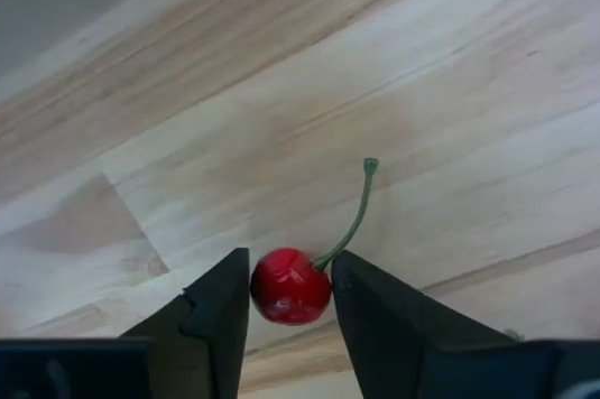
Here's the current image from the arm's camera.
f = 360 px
Q1. For my lab report, what is the width of the red cherry at (289, 285)?
A1. 0.023 m

Q2. how far the red cherry at (289, 285) from the green stem at (371, 163)
A2. 0.041 m

Q3. What's the distance from my viewpoint to the red cherry at (289, 285)?
A3. 0.101 m

Q4. From the camera, how far is the green stem at (371, 163)?
A4. 0.100 m

